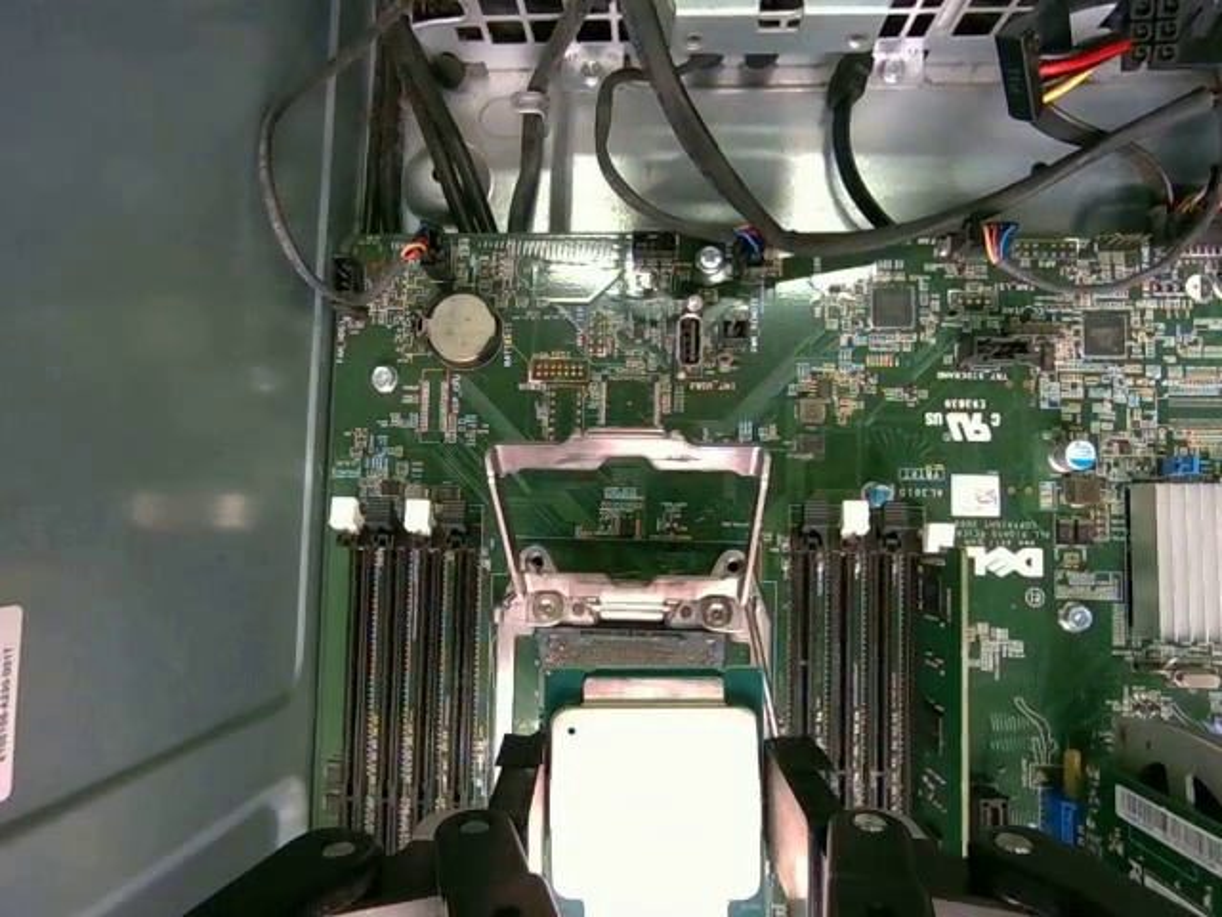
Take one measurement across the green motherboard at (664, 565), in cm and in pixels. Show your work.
Physical size ≈ 22.5 cm
Endpoints: (327, 558), (1130, 577)
Size in the image = √((1130 − 327)² + (577 − 558)²) = 803 px
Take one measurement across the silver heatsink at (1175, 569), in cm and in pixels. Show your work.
Physical size ≈ 4.2 cm
Endpoints: (1175, 484), (1175, 642)
Size in the image = 642 − 484 = 158 px
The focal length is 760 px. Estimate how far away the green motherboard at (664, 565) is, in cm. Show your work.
Depth = focal length × physical size ÷ size in the image = 760 × 22.5 ÷ 803 = 21.3 cm
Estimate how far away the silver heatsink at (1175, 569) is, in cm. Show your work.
Depth = focal length × physical size ÷ size in the image = 760 × 4.2 ÷ 158 = 20.2 cm
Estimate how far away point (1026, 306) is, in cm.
21.2
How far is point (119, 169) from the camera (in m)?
0.136
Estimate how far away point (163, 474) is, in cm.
15.3
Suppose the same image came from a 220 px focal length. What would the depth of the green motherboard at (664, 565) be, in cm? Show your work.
Depth = focal length × physical size ÷ size in the image = 220 × 22.5 ÷ 803 = 6.2 cm
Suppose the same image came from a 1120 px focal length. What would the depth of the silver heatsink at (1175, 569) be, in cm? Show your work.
Depth = focal length × physical size ÷ size in the image = 1120 × 4.2 ÷ 158 = 29.8 cm
